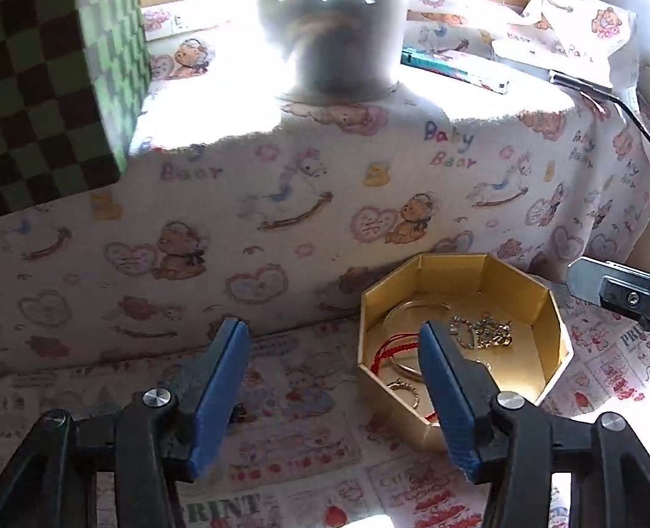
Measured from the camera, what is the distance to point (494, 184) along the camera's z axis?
0.664ft

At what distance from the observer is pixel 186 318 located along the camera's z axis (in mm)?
210

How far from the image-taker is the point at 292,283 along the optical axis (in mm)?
214

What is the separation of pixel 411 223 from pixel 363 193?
0.042 m

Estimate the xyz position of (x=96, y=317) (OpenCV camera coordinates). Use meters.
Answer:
(-0.134, 0.034, 0.189)

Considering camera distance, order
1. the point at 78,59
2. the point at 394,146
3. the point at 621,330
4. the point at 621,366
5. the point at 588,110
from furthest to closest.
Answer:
the point at 621,330, the point at 621,366, the point at 588,110, the point at 394,146, the point at 78,59

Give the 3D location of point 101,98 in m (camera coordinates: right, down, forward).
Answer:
(-0.076, -0.054, 0.100)

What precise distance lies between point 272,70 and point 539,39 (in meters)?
0.277

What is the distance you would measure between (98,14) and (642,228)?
41.6 cm

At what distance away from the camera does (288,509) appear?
0.159 m

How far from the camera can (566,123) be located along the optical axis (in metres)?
0.189

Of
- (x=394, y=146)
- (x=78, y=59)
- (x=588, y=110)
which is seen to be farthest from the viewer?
(x=588, y=110)

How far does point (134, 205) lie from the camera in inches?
5.87

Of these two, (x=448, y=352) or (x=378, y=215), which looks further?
(x=378, y=215)

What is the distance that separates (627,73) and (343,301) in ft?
0.994

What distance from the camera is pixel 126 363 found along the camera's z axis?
0.217m

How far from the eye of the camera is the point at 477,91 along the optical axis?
186 millimetres

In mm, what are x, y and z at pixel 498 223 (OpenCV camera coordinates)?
(120, -26, 237)

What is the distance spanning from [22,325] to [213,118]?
0.174 m

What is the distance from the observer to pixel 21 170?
0.100 metres

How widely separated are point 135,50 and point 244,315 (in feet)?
0.541

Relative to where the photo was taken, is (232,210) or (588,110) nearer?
(232,210)

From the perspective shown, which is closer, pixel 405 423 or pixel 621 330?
pixel 405 423
